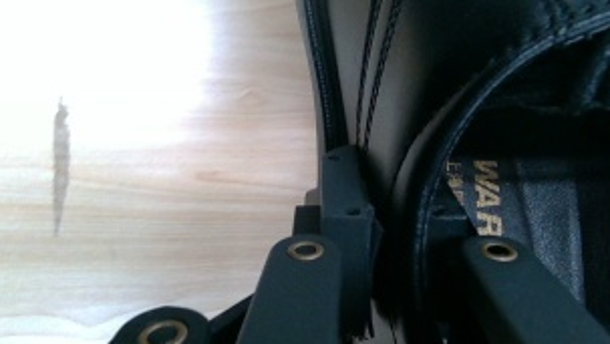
(1) How far into the scene is point (558, 292), counting from the camera? Roughly is fine.
Solution: The distance from the camera to point (558, 292) is 6 centimeters.
(2) How far into the scene is point (311, 250), counting from the camera? Roughly is fine.
Solution: The distance from the camera to point (311, 250) is 8 centimeters.
(3) How far into the scene is point (174, 246), counting from the camera? Roughly is fine.
Solution: The distance from the camera to point (174, 246) is 33 centimeters.
(4) How far into the scene is point (246, 228), counting from the camera? Roughly is fine.
Solution: The distance from the camera to point (246, 228) is 34 centimeters.
(5) How far into the scene is point (154, 109), counting from the camera? Roughly is fine.
Solution: The distance from the camera to point (154, 109) is 32 centimeters.
(6) How far into the scene is point (123, 95), counting from the camera? Roughly is fine.
Solution: The distance from the camera to point (123, 95) is 31 centimeters.
(7) depth of point (105, 19)
Roughly is fine.
Solution: Point (105, 19) sits 30 centimeters from the camera.
